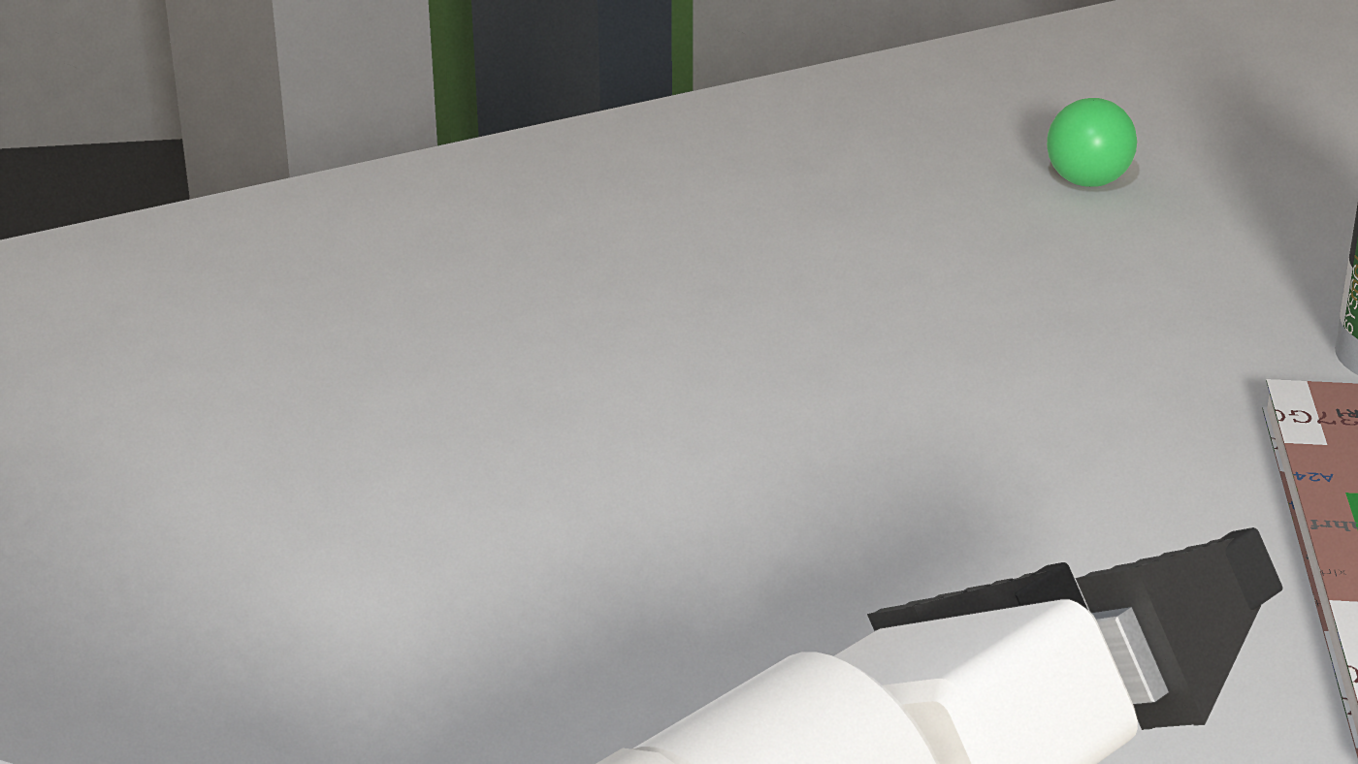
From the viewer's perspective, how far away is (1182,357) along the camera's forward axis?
2.825 feet

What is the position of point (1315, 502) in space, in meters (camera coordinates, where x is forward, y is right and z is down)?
(0.734, 0.223, 0.042)

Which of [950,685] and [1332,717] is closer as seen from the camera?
[950,685]

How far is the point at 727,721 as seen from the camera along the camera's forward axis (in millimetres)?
456

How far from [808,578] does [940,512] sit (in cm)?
6.5

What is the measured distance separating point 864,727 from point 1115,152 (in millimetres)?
594

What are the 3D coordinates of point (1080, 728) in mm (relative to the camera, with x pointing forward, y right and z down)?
(467, 89, 77)

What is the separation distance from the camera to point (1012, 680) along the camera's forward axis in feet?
1.508

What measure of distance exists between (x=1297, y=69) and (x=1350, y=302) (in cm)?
36.2

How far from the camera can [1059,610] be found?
476 millimetres

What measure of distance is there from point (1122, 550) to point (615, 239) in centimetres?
32.4

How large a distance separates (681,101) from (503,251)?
0.210 m

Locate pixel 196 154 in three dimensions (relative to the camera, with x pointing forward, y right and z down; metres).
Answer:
(2.571, -0.591, -0.278)

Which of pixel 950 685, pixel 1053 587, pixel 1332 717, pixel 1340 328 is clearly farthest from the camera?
pixel 1340 328

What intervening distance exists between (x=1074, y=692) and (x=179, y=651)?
33.0cm

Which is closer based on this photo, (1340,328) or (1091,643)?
(1091,643)

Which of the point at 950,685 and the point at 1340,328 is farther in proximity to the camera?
the point at 1340,328

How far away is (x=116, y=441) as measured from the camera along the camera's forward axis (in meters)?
0.804

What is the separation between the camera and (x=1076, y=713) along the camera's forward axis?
467 millimetres

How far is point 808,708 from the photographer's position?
458mm

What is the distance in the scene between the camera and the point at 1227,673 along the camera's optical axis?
1.603 ft

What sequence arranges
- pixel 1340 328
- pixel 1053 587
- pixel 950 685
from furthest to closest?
pixel 1340 328 > pixel 1053 587 > pixel 950 685

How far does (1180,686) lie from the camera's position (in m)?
0.476
